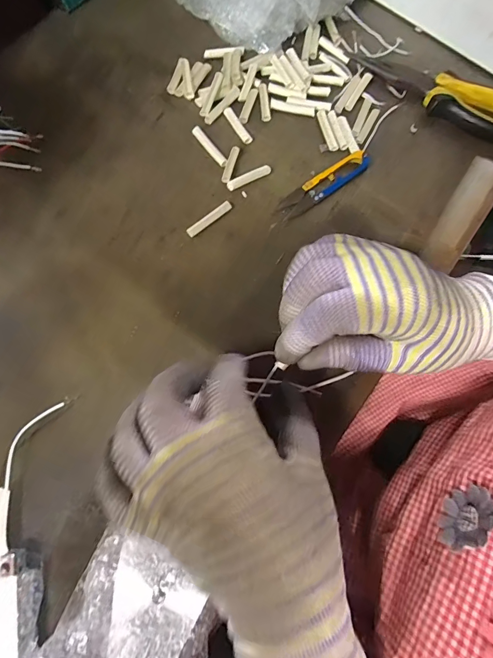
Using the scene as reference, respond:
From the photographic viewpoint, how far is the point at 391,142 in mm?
343

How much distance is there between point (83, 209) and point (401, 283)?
25.9 cm

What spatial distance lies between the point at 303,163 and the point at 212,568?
1.020 feet

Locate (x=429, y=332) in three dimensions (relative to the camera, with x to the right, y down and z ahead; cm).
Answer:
(9.9, 0.1, 20.6)

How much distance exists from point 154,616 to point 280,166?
33.8 centimetres

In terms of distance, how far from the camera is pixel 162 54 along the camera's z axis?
1.163 feet

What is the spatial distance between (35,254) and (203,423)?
0.717 feet

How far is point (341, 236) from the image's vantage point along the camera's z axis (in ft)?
0.799

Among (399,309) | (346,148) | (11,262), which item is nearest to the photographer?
(399,309)

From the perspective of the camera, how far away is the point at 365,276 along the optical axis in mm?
204

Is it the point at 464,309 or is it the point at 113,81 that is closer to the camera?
the point at 464,309

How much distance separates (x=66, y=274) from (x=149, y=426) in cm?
17.3

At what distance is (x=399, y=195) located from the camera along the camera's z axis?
331 mm

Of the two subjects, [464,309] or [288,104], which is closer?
[464,309]

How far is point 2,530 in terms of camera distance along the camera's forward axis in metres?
0.254

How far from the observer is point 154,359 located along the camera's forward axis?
0.951 ft

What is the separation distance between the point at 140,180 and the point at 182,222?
0.056m

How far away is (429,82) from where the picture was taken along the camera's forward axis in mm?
339

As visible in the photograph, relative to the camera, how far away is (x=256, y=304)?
0.297 m

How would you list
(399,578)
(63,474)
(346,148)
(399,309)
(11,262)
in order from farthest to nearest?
1. (346,148)
2. (11,262)
3. (63,474)
4. (399,578)
5. (399,309)

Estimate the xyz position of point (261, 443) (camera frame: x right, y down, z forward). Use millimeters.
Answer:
(7, 55, 191)

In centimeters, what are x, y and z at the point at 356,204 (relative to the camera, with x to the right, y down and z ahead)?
(9.6, -11.0, 32.3)

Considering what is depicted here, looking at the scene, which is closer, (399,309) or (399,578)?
(399,309)
